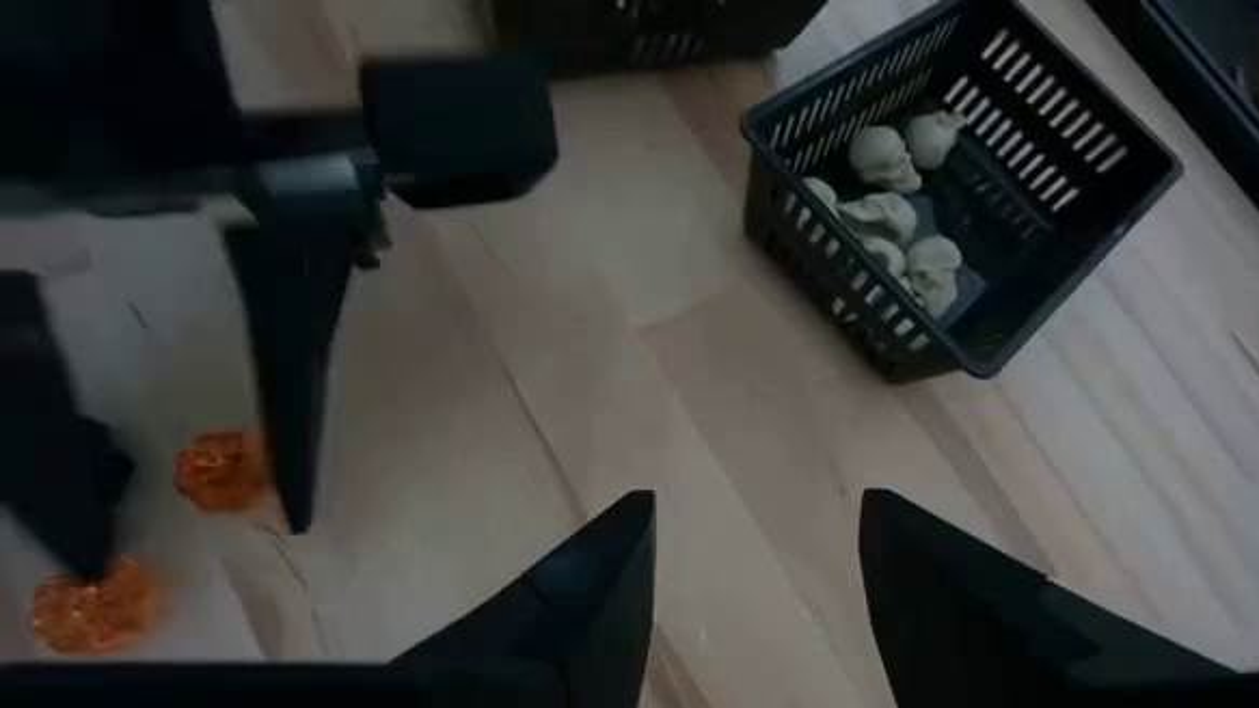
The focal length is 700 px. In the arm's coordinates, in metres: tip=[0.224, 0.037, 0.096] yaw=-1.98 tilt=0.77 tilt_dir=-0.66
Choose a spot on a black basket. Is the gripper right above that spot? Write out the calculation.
Black basket: at (1059, 171)
Where the gripper would land: (642, 588)
Offset right in the picture ≈ 0.171 m
Offset up in the picture ≈ 0.178 m
Picture right, in the arm's axes = (cos(yaw), sin(yaw)) = (cos(-1.98), sin(-1.98)) = (-0.398, -0.917)
Picture up, in the arm's axes = (-sin(yaw), cos(yaw)) = (0.917, -0.398)
Move = offset right × picture right + offset up × picture up = 0.171 × (-0.398, -0.917) + 0.178 × (0.917, -0.398) = (0.095, -0.228) m
New position = tip + move = (0.224, 0.037) + (0.095, -0.228) = (0.319, -0.191) m
Length of the move = √(0.095² + (-0.228)²) = 0.247 m
Lined up (within 0.02 m)? 0.247 ≥ 0.02, so no
